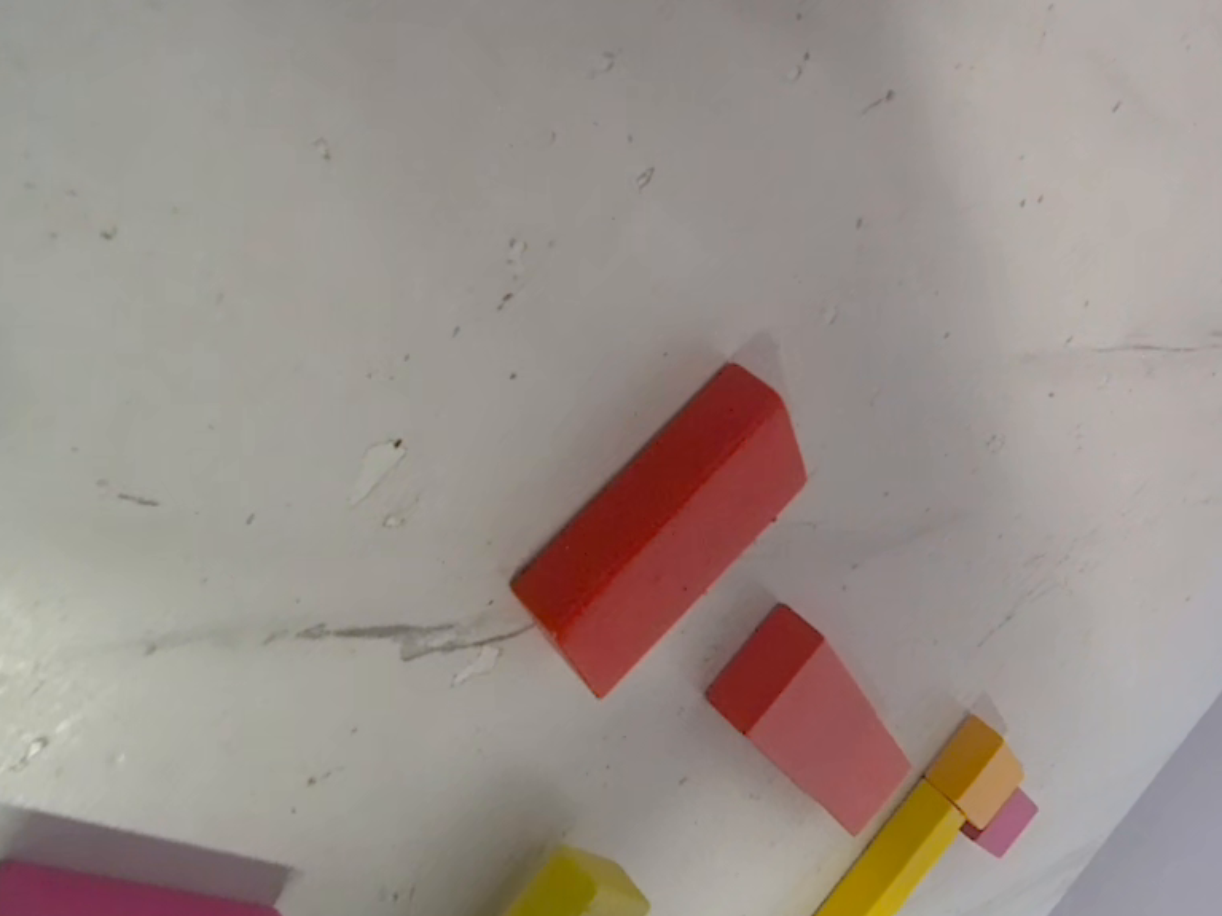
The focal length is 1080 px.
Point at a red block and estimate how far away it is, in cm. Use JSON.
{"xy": [714, 478], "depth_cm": 20.0}
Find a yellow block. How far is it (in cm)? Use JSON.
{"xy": [905, 845], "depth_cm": 40.2}
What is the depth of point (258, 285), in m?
0.14
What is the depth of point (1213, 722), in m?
0.77
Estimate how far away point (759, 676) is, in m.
0.26
